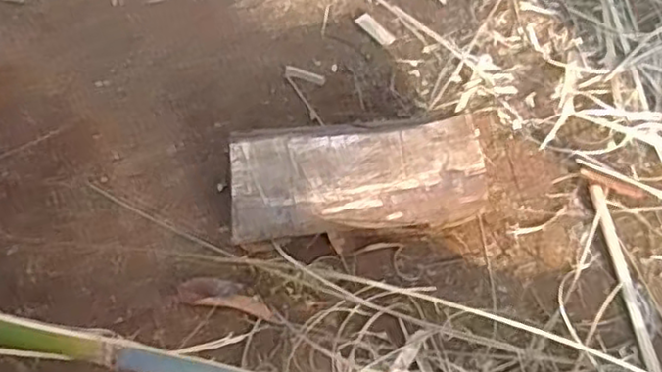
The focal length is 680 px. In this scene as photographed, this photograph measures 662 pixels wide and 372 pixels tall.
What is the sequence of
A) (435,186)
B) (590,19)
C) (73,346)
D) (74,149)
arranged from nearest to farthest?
(73,346), (435,186), (74,149), (590,19)

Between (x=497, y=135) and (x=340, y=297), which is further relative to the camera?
(x=497, y=135)

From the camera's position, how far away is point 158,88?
37.03 inches

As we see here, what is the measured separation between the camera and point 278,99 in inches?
37.07

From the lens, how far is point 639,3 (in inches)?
41.22

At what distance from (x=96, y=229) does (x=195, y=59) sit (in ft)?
0.955

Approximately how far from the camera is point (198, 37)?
98.6 cm

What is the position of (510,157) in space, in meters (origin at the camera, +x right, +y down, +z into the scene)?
(0.241, -0.039, 0.912)

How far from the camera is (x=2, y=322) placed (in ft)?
1.373

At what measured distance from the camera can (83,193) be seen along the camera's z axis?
857 millimetres

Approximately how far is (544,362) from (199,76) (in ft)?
1.923

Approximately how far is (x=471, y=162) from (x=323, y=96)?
26.9cm

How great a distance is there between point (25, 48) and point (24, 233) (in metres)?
0.303

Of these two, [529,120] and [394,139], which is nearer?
[394,139]

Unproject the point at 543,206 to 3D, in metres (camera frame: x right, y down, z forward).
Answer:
(0.272, 0.026, 0.874)

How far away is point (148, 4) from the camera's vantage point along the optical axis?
1004 mm

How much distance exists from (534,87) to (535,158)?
0.408ft

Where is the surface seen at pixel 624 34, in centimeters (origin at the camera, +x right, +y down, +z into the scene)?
(43.6, -22.5, 101.2)

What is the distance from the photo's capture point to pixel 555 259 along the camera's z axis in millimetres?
841

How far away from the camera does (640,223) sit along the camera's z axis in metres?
0.865

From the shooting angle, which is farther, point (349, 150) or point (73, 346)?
point (349, 150)

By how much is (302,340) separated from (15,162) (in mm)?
436

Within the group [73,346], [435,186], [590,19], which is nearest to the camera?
[73,346]
